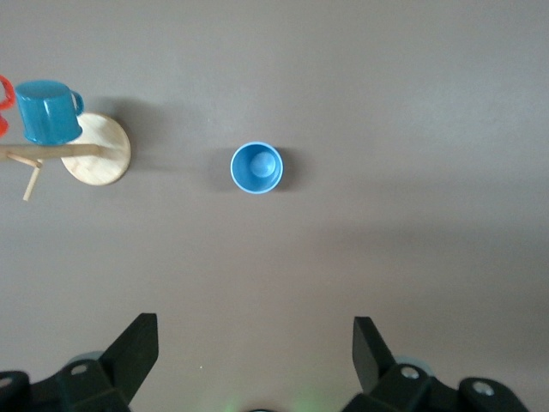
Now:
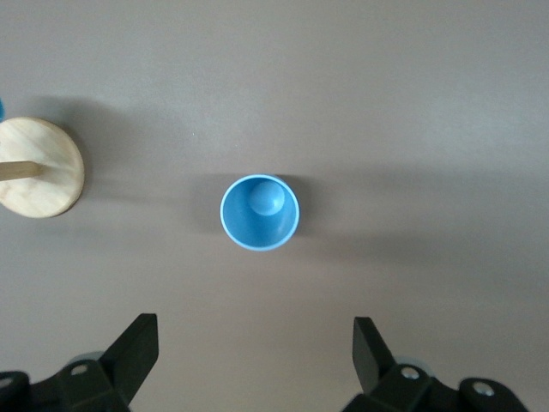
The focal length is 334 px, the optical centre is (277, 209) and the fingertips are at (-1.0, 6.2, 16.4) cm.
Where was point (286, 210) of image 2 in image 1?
[276, 171]
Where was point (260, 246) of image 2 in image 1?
[257, 190]
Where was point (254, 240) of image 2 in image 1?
[253, 187]
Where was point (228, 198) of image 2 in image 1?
[235, 159]
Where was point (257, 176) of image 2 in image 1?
[255, 143]
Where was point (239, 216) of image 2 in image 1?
[243, 174]
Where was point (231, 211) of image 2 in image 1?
[237, 169]
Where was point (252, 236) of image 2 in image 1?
[251, 184]
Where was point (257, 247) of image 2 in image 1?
[255, 191]
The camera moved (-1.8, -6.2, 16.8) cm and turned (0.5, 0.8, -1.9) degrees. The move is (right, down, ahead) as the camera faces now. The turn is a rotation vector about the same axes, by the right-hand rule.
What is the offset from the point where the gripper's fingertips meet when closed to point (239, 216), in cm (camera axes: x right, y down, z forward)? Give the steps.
Same point in image 1: (243, 174)
Lens distortion: small
Corrected for the turn = (243, 174) rotated by (-0.5, -0.8, 1.9) degrees = (239, 176)
Parallax in y = 176 - 216 = -40 px
Pixels from centre = 176 - 209 = -33 px
Depth = (focal length * move down - pixels from centre * move ahead) / parallax = (334 * (-6.2) - (-33) * 16.8) / (-40) = (-2070.8 - (-554.4)) / (-40) = -1516.4 / (-40) = 37.9 cm
Right of the camera = (x - centre x) * depth / focal length = (239 - 277) * 37.9 / 334 = -4.3 cm
Down from the camera = (y - centre y) * depth / focal length = (216 - 209) * 37.9 / 334 = 0.8 cm
Offset = (right, down, depth) - fingertips = (-4.3, 0.8, 37.9) - (-1.0, 6.2, 16.4) = (-3.3, -5.4, 21.5) cm
Is that point where the fingertips would close? no
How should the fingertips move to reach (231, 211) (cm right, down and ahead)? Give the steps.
Same point in image 1: (237, 169)
Lens distortion: small
Corrected for the turn = (237, 169) rotated by (-0.5, -0.8, 1.9) degrees = (234, 171)
Parallax in y = 171 - 211 = -40 px
Pixels from centre = 171 - 209 = -38 px
Depth = (focal length * move down - pixels from centre * move ahead) / parallax = (334 * (-6.2) - (-38) * 16.8) / (-40) = (-2070.8 - (-638.4)) / (-40) = -1432.4 / (-40) = 35.8 cm
Right of the camera = (x - centre x) * depth / focal length = (231 - 277) * 35.8 / 334 = -4.9 cm
Down from the camera = (y - centre y) * depth / focal length = (211 - 209) * 35.8 / 334 = 0.2 cm
Offset = (right, down, depth) - fingertips = (-4.9, 0.2, 35.8) - (-1.0, 6.2, 16.4) = (-3.9, -6.0, 19.4) cm
Is that point where the fingertips would close? no
